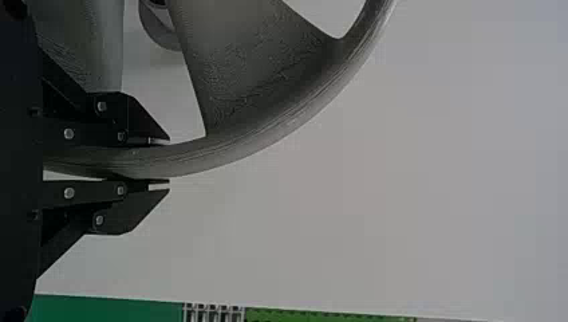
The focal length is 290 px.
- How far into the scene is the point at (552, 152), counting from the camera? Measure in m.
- The depth is 0.342 m.
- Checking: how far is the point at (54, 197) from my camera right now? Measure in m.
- It's 0.087 m away.
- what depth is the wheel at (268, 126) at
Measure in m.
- Its depth is about 0.128 m.
